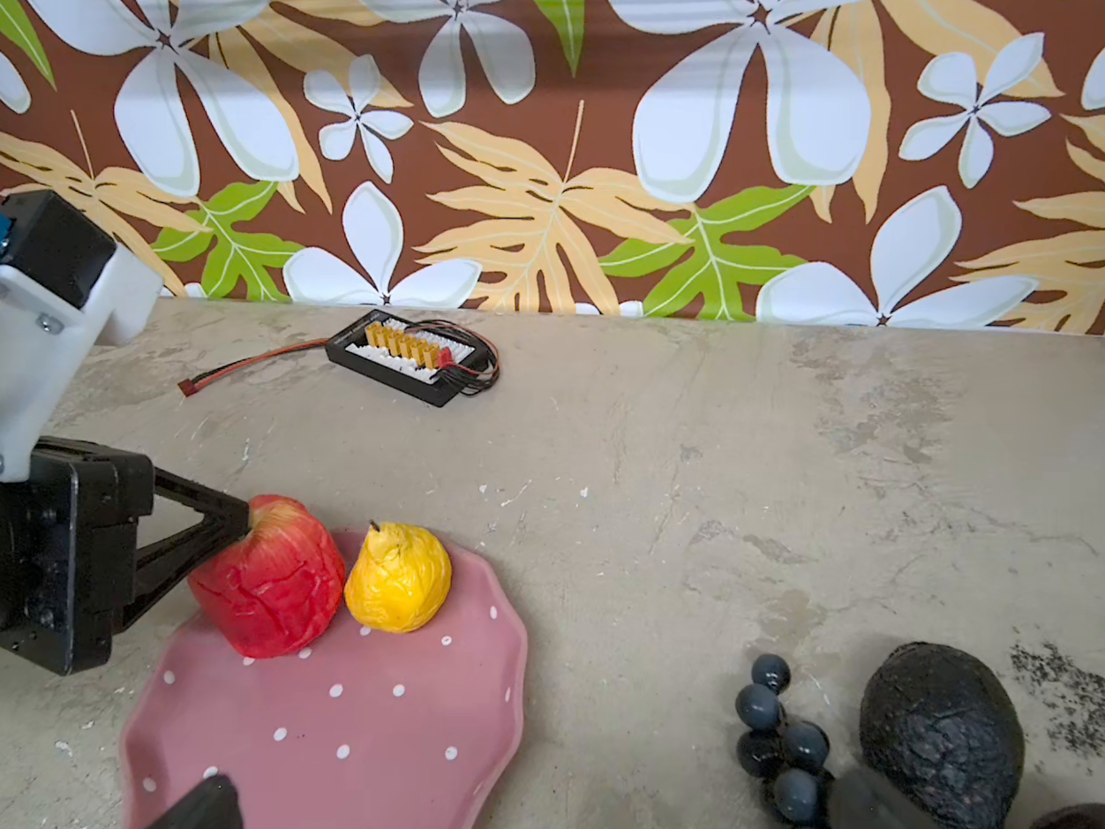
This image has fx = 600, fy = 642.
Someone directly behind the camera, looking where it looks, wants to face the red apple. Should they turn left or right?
left
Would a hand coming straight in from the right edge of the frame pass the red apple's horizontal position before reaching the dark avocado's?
no
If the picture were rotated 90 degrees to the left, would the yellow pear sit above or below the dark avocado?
below
